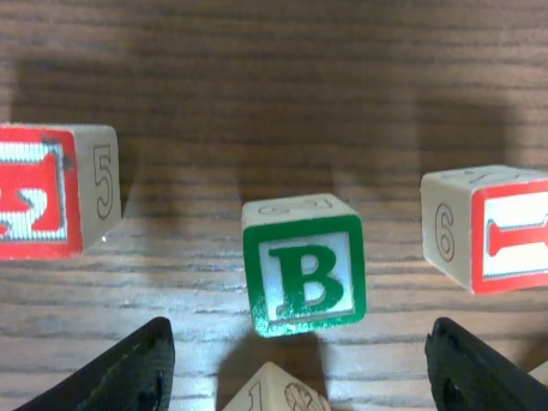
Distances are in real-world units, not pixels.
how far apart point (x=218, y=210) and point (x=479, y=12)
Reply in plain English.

Between point (x=218, y=210) and point (x=479, y=12), the distance is 10.4cm.

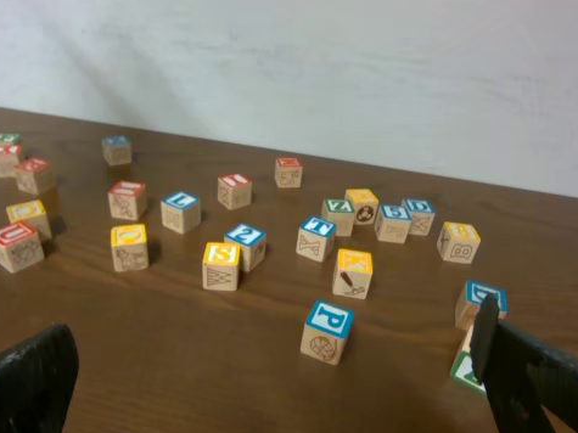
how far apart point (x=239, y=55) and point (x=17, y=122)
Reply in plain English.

Between point (x=239, y=55) and point (x=17, y=122), the distance is 38.4cm.

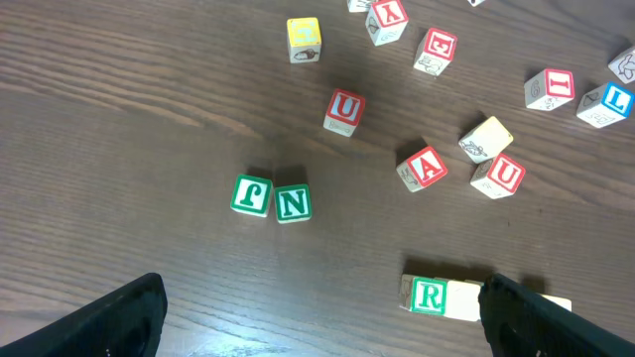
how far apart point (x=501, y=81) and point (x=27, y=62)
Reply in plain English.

Between point (x=501, y=81) and point (x=27, y=62), the distance is 48.4cm.

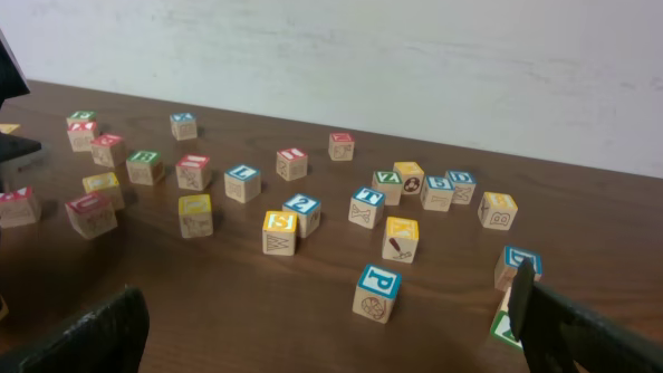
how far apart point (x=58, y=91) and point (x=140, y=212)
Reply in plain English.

Between point (x=58, y=91) and point (x=140, y=212), the distance is 45.4cm.

